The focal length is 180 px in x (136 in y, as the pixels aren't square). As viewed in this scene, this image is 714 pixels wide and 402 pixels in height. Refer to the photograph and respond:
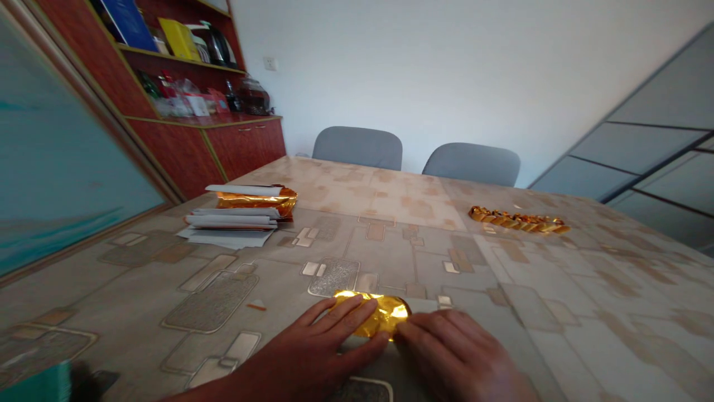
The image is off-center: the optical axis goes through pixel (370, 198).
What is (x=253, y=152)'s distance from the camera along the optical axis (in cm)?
134.2

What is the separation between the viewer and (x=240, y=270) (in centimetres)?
26.5

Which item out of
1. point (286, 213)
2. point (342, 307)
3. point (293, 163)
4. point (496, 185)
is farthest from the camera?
point (496, 185)

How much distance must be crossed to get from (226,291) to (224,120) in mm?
1657

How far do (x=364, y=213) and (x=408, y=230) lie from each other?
119 mm

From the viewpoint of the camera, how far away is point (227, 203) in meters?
0.370

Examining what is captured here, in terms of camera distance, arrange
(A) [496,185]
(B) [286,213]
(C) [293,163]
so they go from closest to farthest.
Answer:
(B) [286,213], (C) [293,163], (A) [496,185]

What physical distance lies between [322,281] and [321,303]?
0.142 feet

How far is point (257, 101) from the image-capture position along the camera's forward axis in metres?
1.336

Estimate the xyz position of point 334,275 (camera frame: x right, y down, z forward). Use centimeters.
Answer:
(-5.7, 16.0, 27.5)

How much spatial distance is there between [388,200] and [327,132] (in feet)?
1.688

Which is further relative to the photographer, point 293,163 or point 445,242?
point 293,163

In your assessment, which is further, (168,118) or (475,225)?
(168,118)

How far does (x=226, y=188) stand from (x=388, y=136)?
2.151 ft

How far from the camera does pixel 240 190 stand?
1.148 ft

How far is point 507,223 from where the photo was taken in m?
0.460

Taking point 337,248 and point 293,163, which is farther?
point 293,163

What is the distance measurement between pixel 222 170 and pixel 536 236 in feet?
5.105

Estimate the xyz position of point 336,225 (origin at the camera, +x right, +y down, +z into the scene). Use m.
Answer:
(-0.075, 0.078, 0.383)

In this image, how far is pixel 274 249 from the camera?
30.6 cm

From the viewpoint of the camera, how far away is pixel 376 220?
1.367 feet

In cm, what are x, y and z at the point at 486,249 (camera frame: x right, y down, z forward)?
(24.8, 14.5, 37.7)

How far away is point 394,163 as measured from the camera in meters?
0.802
